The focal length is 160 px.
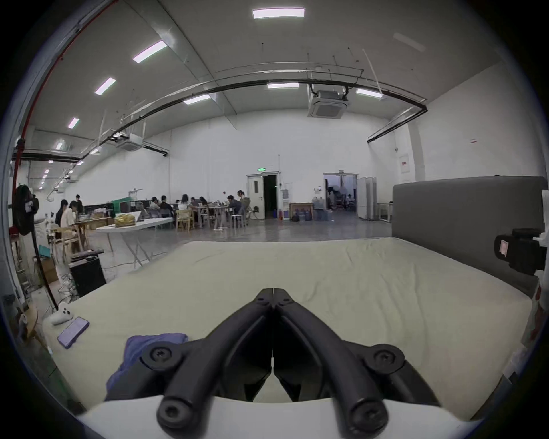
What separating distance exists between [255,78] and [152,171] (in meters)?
7.489

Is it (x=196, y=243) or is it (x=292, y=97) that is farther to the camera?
(x=292, y=97)

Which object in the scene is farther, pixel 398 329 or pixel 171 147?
pixel 171 147

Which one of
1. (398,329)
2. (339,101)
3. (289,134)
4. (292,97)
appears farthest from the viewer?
(289,134)

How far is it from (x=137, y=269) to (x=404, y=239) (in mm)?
2020

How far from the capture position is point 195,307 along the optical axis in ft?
1.530

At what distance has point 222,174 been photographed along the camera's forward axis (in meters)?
7.387

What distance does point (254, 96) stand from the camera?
5.587 meters

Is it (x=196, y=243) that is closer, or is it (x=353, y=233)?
(x=196, y=243)

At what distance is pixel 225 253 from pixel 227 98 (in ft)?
23.754

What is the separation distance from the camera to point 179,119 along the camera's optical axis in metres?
6.362

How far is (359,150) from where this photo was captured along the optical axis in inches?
271.91

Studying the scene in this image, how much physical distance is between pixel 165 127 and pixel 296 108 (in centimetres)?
711.0

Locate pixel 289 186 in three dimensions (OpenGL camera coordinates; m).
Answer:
(0.680, 1.554, -7.328)

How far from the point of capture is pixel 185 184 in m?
7.506

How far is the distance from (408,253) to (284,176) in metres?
6.856

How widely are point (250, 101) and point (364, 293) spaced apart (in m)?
7.951

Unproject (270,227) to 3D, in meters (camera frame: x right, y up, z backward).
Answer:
(-0.126, -0.255, -5.427)

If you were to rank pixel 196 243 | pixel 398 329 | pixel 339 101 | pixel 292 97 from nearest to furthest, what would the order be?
pixel 398 329 → pixel 196 243 → pixel 339 101 → pixel 292 97

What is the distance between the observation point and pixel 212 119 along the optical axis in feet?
22.977

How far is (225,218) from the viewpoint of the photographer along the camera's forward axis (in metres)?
5.566

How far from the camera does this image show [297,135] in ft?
22.942

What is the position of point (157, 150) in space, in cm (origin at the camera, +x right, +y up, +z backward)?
(-600.7, 359.2, -643.8)
